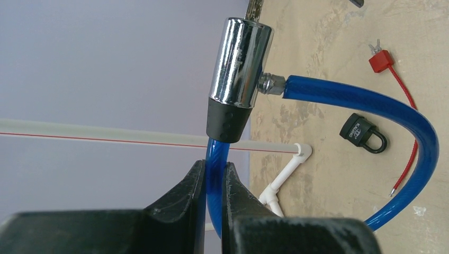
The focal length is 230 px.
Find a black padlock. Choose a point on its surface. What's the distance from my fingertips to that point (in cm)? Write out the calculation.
Where the fingertips would meet: pixel (215, 166), depth ≈ 14.8 cm
Black padlock: pixel (357, 130), depth ≈ 45.4 cm
Forward = object depth - fingertip depth = 45.4 - 14.8 = 30.6 cm
Right of the fingertips ≈ 26.8 cm
Down from the fingertips ≈ -2.0 cm
Distance = √(forward² + right² + down²) = √(30.6² + 26.8² + (-2.0)²) = 40.7 cm
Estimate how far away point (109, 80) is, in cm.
69.6
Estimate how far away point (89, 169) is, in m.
0.640
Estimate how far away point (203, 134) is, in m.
0.814
